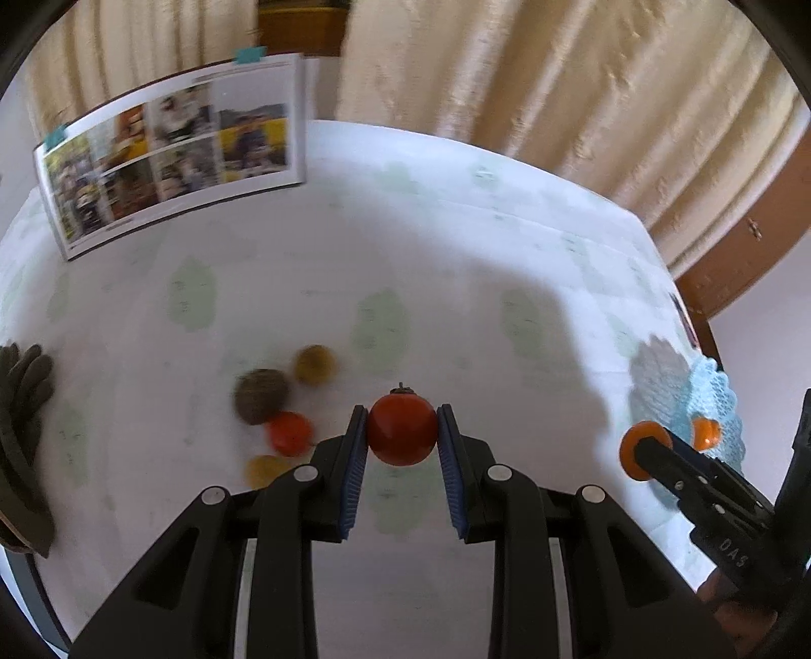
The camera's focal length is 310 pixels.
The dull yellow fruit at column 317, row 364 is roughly 3cm across.
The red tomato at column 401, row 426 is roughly 3cm across.
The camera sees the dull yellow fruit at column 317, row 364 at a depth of 18cm.
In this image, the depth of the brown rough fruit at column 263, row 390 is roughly 16cm.
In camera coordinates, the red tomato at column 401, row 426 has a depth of 11cm.
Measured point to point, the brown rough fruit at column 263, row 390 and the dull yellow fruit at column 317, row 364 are 4cm apart.
